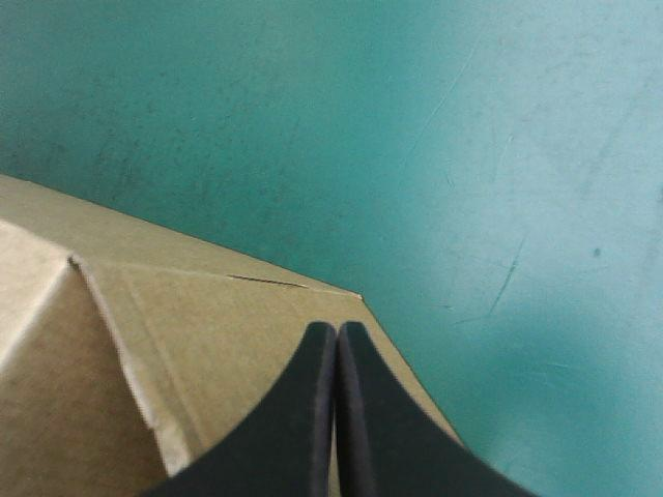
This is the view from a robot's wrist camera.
Q1. Between the spot at pixel <467, 395> and the spot at pixel <614, 353>, how far is it?
A. 6.7 cm
B. 3.6 cm
A1. A

Q2. The spot at pixel <614, 353> is how far from the camera?
A. 22.6 cm
B. 15.1 cm
A2. A

Q3. How do the spot at pixel <272, 112> and the spot at pixel <88, 117> compare, which is closer to the camera?
A. the spot at pixel <272, 112>
B. the spot at pixel <88, 117>
A3. A

Q4. Which is closer to the camera if you compare the spot at pixel <364, 262> and the spot at pixel <658, 451>?
A. the spot at pixel <364, 262>
B. the spot at pixel <658, 451>
A4. B

Q5. Between the spot at pixel <658, 451> and the spot at pixel <364, 262>, how far is it?
A. 29.2 cm
B. 55.6 cm
C. 15.4 cm
D. 8.1 cm
A5. C

